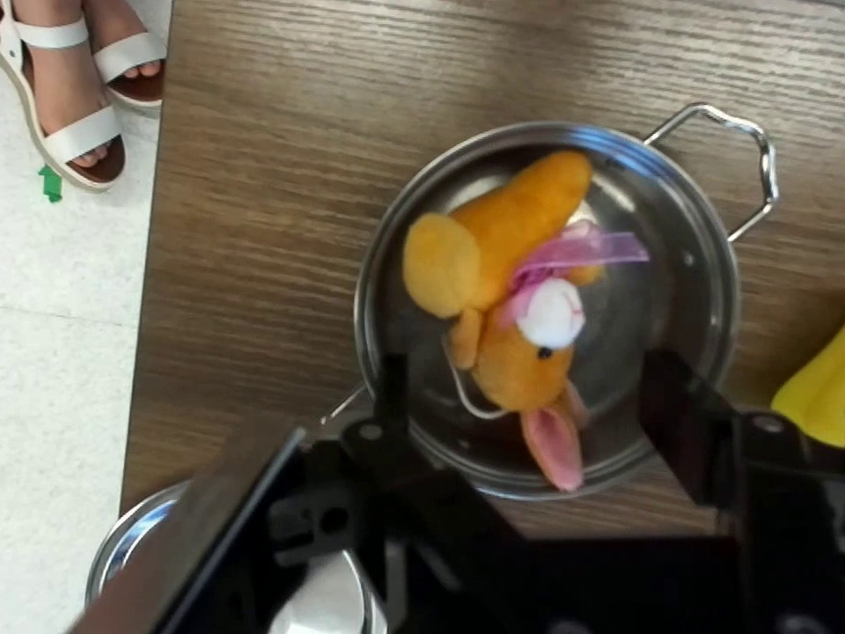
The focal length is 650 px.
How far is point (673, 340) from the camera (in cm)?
20.4
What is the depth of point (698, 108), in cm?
20.2
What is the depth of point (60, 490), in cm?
98.8
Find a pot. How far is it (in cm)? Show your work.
Position in the image: (664, 302)
Opposite edges: (375, 233), (734, 339)
Span in pixels = √((734 - 375)² + (339 - 233)²) = 374 px
Actual span ≈ 11.2 cm
Depth = focal length · actual span / span in pixels = 650 · 11.2 / 374 = 19.5 cm
